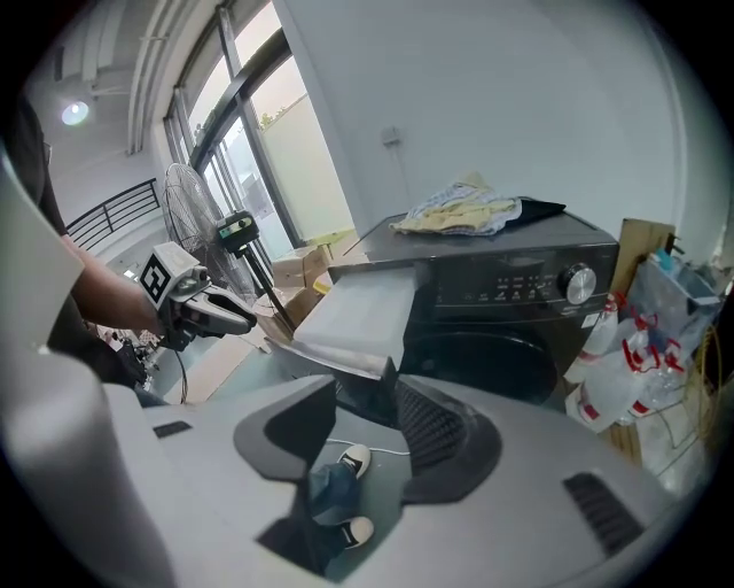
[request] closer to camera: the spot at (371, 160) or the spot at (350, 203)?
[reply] The spot at (371, 160).
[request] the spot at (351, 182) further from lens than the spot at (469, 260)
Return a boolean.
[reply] True
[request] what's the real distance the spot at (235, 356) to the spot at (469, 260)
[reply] 224.1 cm.
